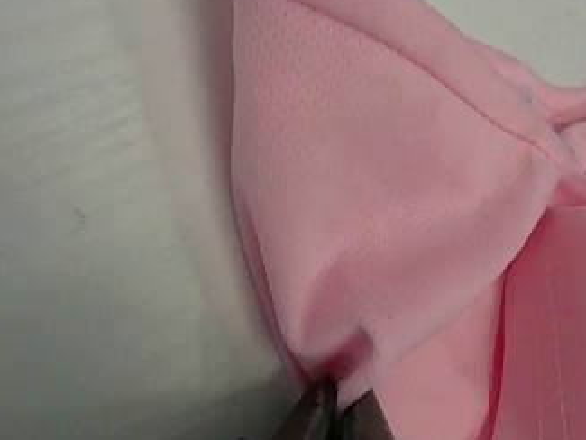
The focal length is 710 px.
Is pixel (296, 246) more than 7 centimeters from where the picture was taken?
Yes
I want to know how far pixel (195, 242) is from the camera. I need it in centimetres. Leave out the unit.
13.1
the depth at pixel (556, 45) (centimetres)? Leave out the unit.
23.0
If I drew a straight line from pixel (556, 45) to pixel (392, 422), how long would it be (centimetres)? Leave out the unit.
14.1
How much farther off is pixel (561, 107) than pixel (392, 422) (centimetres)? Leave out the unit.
6.3
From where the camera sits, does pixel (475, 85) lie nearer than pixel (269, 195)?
No
